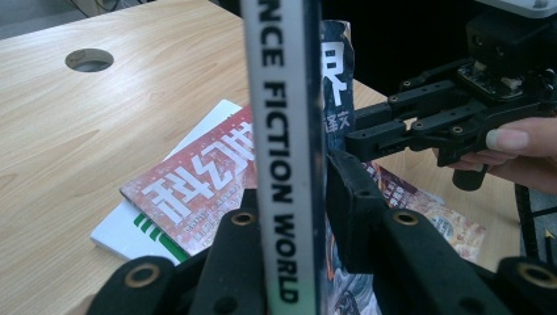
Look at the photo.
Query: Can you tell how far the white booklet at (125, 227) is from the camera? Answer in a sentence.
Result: I'd say 20.5 centimetres.
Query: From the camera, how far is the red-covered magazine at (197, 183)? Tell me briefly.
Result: About 23.2 centimetres from the camera.
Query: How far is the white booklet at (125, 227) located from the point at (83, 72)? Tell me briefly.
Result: About 21.7 centimetres.
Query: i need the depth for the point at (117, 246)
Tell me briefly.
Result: Approximately 19.6 centimetres.
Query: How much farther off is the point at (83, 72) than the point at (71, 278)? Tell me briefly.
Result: Approximately 12.8 centimetres.
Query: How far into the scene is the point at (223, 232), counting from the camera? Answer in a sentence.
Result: The point at (223, 232) sits about 6.8 centimetres away.
